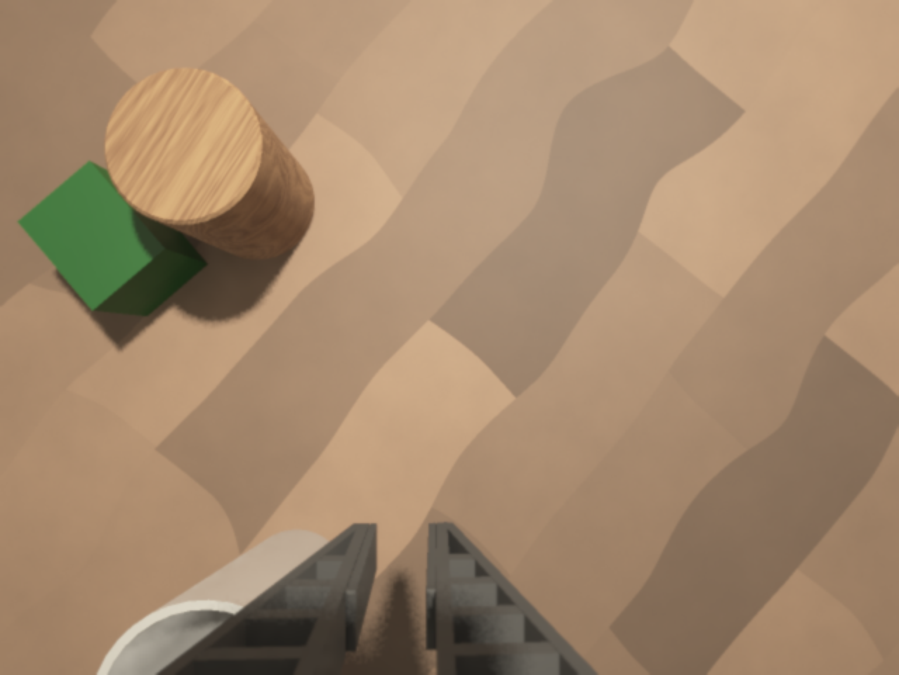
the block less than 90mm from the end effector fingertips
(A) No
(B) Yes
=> (A) No
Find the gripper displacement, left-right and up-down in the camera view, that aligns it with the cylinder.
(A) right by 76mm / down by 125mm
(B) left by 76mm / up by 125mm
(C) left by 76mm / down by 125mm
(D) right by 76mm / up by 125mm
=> (B) left by 76mm / up by 125mm
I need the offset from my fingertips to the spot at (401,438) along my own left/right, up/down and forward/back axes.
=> left by 9mm / up by 8mm / forward by 109mm
